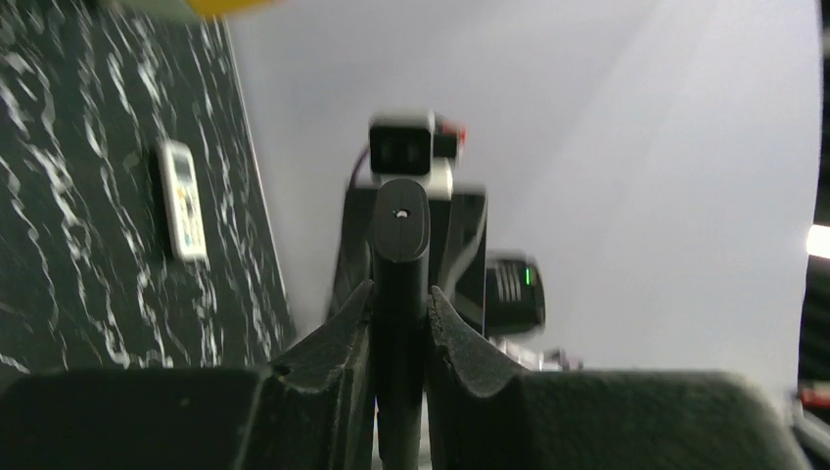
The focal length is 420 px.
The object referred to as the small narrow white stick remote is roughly fourteen centimetres long.
